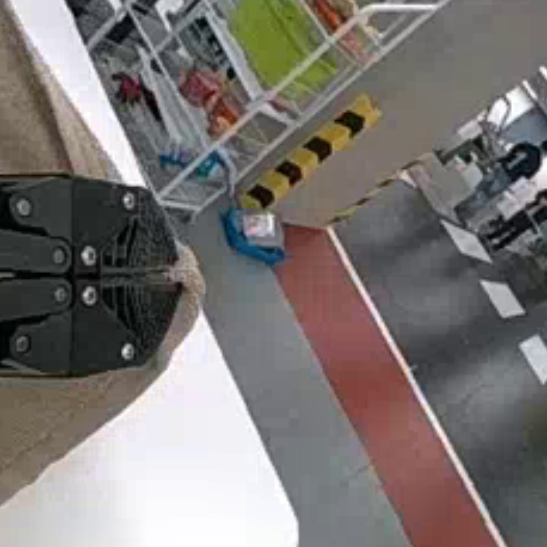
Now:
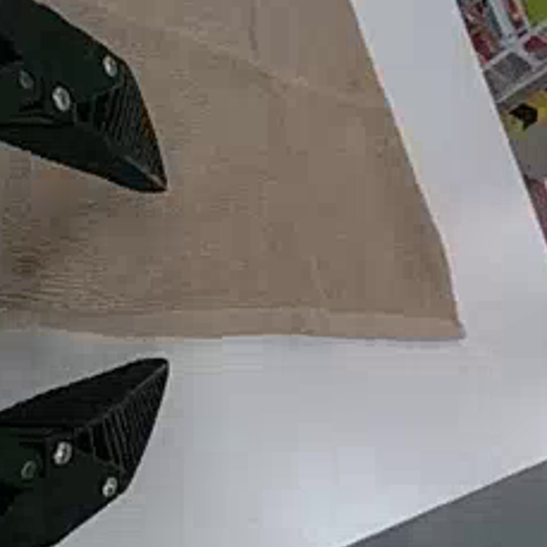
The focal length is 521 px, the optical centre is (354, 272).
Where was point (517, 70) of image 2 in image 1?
[270, 130]
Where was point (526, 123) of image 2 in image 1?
[292, 179]
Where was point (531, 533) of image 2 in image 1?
out of view
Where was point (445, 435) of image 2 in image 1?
out of view
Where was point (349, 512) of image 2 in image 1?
out of view
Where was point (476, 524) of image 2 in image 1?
out of view
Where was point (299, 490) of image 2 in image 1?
out of view
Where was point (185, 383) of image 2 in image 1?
out of view
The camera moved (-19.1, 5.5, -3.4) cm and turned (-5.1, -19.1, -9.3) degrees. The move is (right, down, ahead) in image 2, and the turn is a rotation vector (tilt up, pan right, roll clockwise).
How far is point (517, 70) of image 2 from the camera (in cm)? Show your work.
In image 1: (270, 130)
Lens distortion: small
With the camera's turn undone = (270, 130) rotated by (5.1, 19.1, 9.3) degrees = (474, 79)
Shift in x = 474 - 517 = -43 px
Pixels from centre = 474 - 354 = 120 px
Depth = (focal length · move right - pixels from centre · move ahead) / shift = (521 · (-19.1) - 120 · (-3.4)) / (-43) = (-9951.1 - (-408)) / (-43) = -9543.1 / (-43) = 221.9 cm
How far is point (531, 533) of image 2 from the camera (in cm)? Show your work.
In image 1: out of view, so can't triangulate
Depth ≈ 175.6 cm
